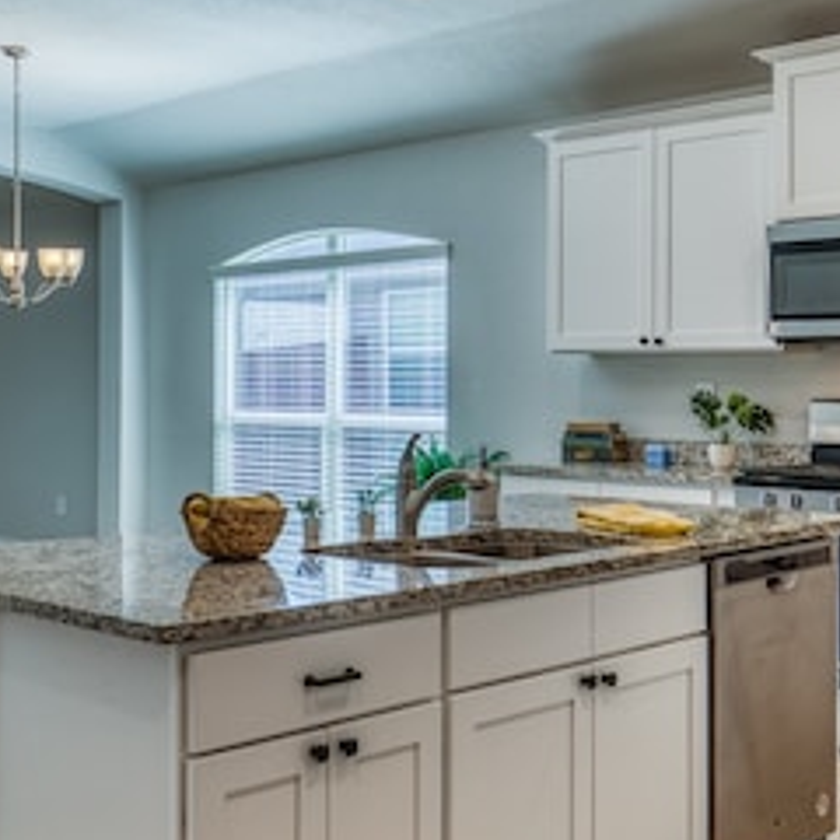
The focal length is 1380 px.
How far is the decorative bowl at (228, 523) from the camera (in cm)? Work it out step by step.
Endpoints: (180, 514), (288, 514)
Real size ≈ 20.6 cm
Size in pixels = 288 - 180 = 108 px
Distance from the camera = focal length * real size / size in pixels = 1380 * 20.6 / 108 = 263.2 cm
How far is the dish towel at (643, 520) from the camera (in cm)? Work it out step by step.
Endpoints: (576, 514), (695, 527)
Real size ≈ 28.4 cm
Size in pixels = sqrt((695 - 576)^2 + (527 - 514)^2) = 120 px
Distance from the camera = focal length * real size / size in pixels = 1380 * 28.4 / 120 = 326.6 cm
